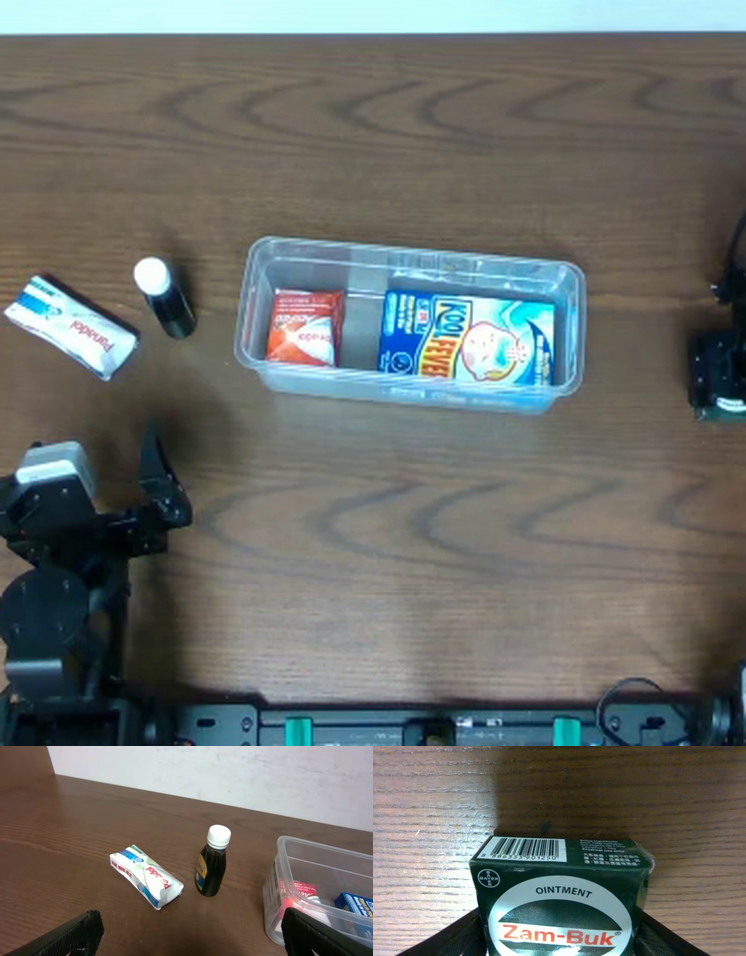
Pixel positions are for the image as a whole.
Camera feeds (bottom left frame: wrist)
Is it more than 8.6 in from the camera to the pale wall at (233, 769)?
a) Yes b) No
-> a
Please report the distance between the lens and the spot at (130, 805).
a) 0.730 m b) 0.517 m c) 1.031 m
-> b
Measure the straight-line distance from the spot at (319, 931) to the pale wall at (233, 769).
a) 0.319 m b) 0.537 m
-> b
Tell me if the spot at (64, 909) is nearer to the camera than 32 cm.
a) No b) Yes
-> b
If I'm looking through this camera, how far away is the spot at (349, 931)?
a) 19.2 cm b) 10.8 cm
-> a
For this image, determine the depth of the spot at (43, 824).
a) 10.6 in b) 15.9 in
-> b
